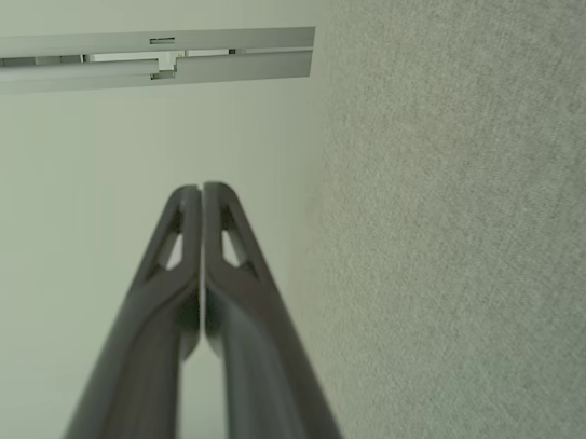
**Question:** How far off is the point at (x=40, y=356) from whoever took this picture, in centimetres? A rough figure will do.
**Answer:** 104 centimetres from the camera.

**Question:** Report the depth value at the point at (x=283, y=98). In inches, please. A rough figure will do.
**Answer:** Looks like 32 inches.

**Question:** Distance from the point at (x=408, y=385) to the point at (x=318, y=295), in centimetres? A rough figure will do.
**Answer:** roughly 16 centimetres

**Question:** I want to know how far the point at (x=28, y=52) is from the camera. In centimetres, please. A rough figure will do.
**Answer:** Somewhere near 67 centimetres.

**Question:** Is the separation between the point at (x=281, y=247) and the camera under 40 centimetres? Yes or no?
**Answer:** No.

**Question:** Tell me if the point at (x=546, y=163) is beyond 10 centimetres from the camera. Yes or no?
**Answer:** Yes.

